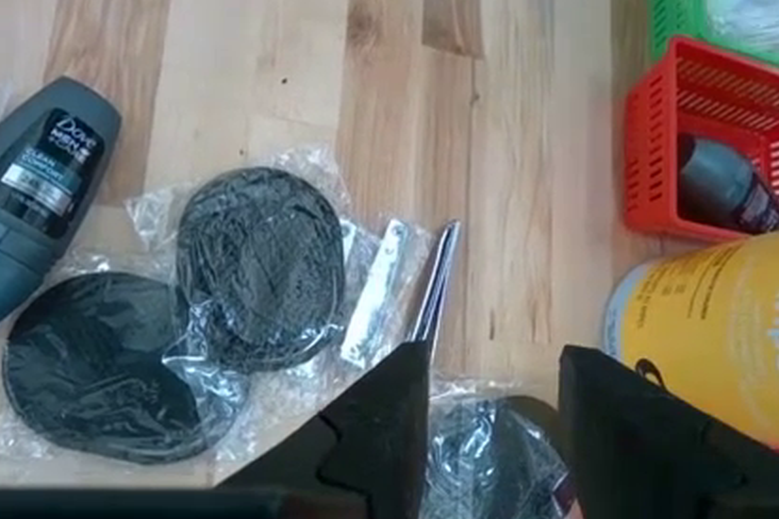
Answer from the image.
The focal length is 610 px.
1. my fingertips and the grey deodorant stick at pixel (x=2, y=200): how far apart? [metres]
The grey deodorant stick at pixel (x=2, y=200) lies roughly 0.207 m from the fingertips.
